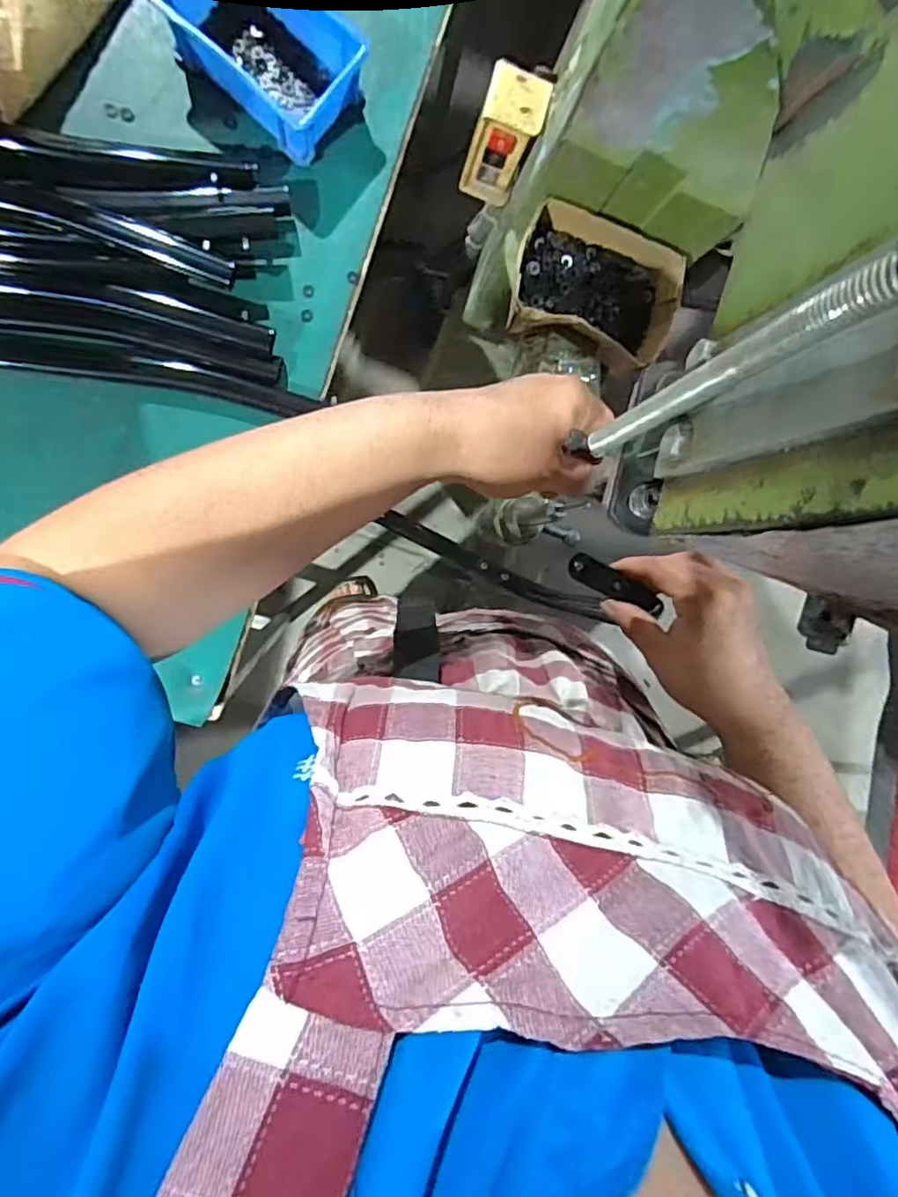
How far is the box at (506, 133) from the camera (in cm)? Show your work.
Opposite edges: (526, 70), (485, 204)
Actual size ≈ 12.4 cm
Size in pixels = √((526 - 485)² + (204 - 70)²) = 140 px
Focal length ≈ 630 px
Depth = focal length × actual size / size in pixels = 630 × 12.4 / 140 = 55.8 cm
